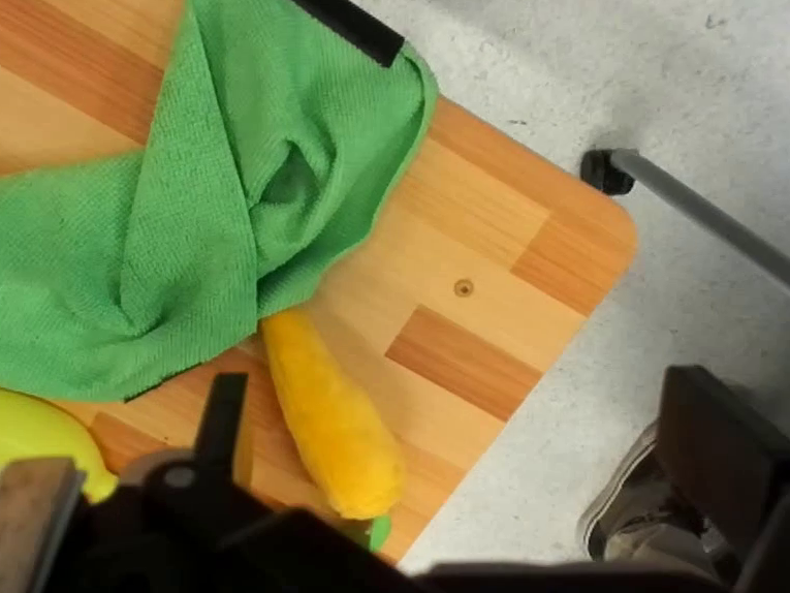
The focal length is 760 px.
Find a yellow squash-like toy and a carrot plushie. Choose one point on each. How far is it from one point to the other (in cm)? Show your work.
Yellow squash-like toy: pixel (6, 428), depth ≈ 33.4 cm
Carrot plushie: pixel (333, 416), depth ≈ 31.5 cm
Offset in the image plane ≈ 14.4 cm
Depth offset = 33.4 − 31.5 = 1.9 cm
Total distance = √(offset in the image plane² + depth offset²) = √(14.4² + 1.9²) = 14.5 cm
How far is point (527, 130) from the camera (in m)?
0.93
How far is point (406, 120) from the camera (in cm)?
29.7
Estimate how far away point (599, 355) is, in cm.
105.5
